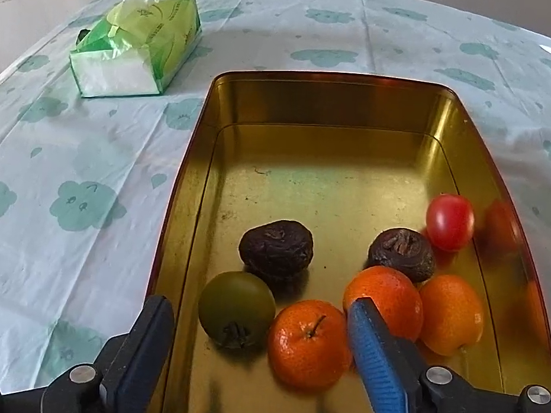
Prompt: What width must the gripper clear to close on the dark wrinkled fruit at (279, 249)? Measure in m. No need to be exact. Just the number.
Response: 0.04

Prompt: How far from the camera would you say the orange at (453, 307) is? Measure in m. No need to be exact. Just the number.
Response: 0.15

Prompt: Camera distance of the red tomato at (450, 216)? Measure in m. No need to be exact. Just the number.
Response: 0.19

